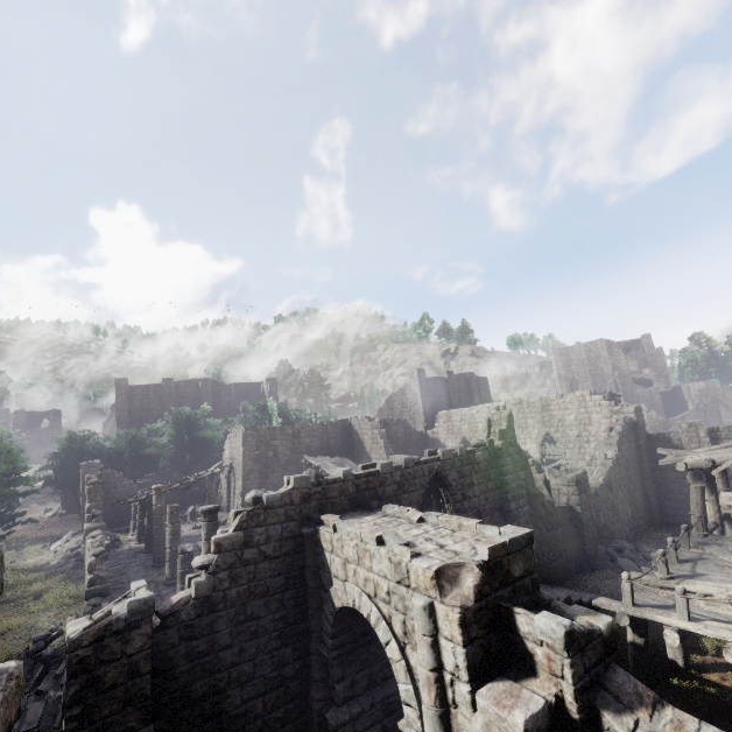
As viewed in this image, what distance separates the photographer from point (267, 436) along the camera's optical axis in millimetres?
30256

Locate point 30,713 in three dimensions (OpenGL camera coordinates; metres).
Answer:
(-9.04, -9.43, -10.05)

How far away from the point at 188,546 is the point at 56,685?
4.73 meters

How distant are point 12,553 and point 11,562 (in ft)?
7.95

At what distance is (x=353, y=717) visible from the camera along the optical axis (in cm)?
873

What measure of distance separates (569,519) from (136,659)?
18068 millimetres

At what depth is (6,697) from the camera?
2.67 meters

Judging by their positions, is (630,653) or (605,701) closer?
(605,701)

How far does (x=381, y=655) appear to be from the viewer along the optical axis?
31.5ft

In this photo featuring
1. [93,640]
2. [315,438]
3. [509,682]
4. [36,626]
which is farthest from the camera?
[315,438]

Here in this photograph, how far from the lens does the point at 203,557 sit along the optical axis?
8961 millimetres

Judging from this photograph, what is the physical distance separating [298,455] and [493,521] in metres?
19.9

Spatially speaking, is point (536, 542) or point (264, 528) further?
point (536, 542)

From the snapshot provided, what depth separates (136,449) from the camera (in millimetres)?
36580

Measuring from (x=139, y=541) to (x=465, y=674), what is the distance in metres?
25.9

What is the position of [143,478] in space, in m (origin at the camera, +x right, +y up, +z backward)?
(-26.57, -13.67, -44.60)

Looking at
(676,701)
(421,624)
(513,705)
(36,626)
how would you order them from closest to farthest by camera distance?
(513,705), (421,624), (676,701), (36,626)

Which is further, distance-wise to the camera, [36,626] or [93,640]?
[36,626]

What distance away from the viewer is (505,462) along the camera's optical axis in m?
15.6

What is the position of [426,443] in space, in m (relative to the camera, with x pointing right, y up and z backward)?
(6.43, -8.49, -39.96)

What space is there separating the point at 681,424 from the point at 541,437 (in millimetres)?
8912

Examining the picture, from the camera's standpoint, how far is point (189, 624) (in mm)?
8217

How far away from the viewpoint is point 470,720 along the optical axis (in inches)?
205
